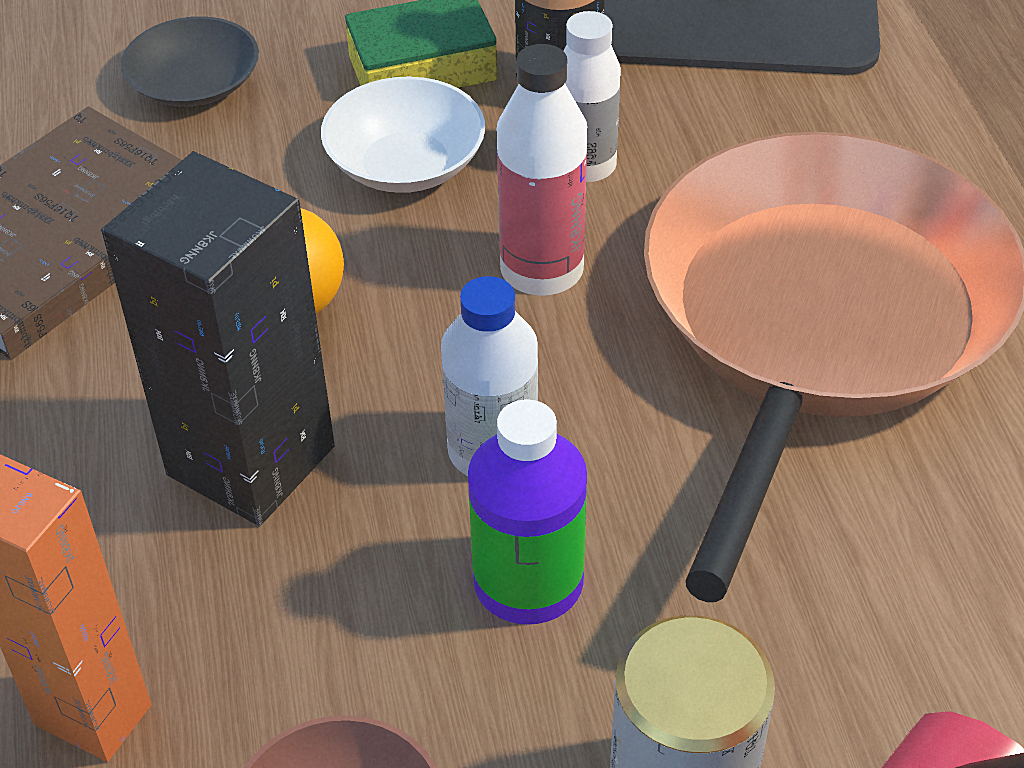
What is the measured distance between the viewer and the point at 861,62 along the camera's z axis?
1.25m

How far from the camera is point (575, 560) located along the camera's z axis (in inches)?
35.95

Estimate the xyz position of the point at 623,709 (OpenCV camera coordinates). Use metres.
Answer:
(0.051, 0.150, 0.778)

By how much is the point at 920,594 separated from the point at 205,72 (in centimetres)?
65.7

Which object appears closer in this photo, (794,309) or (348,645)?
(348,645)

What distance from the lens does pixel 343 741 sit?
0.86 metres

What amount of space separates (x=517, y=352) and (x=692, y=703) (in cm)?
24.4

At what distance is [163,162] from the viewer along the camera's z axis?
45.78 inches

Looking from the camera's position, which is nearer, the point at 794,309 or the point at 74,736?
the point at 74,736

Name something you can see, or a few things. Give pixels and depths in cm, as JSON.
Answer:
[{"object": "bottle", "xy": [542, 177], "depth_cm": 103.0}]

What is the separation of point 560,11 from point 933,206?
0.28 meters

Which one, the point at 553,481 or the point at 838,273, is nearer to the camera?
the point at 553,481

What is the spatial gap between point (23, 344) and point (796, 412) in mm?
488

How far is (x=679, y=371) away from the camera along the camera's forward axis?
106.0 cm

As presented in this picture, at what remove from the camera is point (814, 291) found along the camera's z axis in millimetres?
1099

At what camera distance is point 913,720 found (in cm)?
89.2

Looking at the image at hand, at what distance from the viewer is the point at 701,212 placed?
1.13 meters

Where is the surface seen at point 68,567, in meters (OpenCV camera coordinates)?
(-0.205, 0.085, 0.779)
